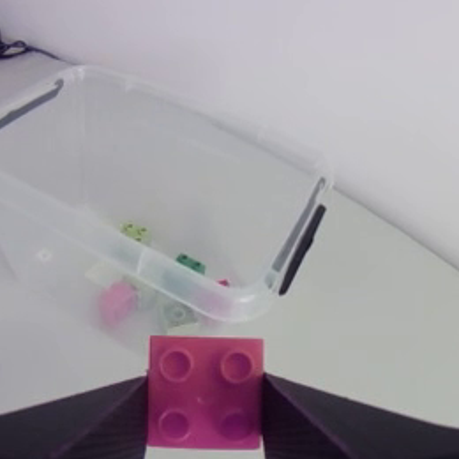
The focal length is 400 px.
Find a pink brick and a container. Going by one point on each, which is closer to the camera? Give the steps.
Pink brick: pixel (203, 369), depth ~ 10.2 cm
Container: pixel (97, 156), depth ~ 41.9 cm
Comparison: 10.2 < 41.9
Closer: pink brick
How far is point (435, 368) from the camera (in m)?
0.415
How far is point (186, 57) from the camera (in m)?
0.602
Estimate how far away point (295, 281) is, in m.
0.461
